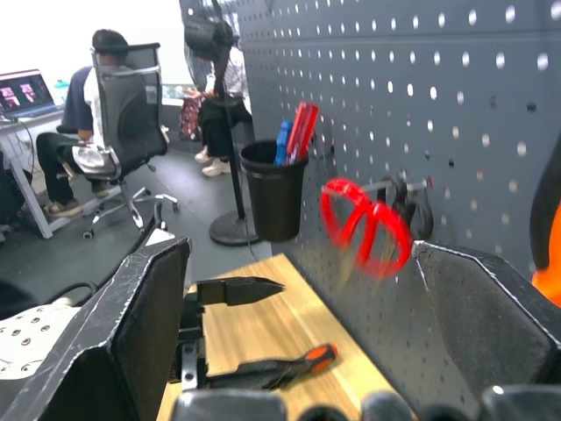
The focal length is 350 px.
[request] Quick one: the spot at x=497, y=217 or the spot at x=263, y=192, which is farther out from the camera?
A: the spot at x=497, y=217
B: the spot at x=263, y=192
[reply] B
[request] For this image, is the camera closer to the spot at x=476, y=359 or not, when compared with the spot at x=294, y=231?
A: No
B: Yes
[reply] B
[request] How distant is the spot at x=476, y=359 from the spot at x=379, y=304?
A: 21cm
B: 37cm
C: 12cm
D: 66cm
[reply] B
